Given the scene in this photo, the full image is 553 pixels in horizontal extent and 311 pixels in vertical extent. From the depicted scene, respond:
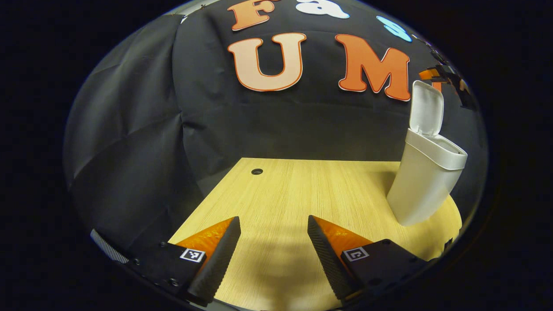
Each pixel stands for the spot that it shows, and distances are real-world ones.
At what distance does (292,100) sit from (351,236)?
52.9 cm

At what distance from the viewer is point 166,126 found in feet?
1.23

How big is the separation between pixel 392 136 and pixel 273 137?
1.852 feet

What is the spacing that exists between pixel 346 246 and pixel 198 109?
61.0 centimetres

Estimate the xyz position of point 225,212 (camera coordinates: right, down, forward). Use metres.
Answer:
(-0.162, 0.204, 0.395)

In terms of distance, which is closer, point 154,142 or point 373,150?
point 154,142

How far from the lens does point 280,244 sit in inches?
10.96

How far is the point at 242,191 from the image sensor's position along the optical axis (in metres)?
0.50

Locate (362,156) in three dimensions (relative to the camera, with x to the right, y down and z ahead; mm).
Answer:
(410, 4, 585)

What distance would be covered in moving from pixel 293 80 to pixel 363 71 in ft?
0.94

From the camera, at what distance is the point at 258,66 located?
441 millimetres

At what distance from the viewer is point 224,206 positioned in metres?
0.42

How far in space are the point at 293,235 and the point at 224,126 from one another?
54.5 centimetres

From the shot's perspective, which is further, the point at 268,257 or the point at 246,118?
the point at 246,118

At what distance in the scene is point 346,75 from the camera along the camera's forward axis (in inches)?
15.90

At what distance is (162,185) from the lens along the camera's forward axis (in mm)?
387

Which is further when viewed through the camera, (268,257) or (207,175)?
(207,175)

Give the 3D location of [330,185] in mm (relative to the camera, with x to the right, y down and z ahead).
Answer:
(206, 127, 496)

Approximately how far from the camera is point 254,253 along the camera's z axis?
25.6 cm

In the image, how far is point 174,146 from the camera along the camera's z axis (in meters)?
0.43

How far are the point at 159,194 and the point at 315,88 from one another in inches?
28.92
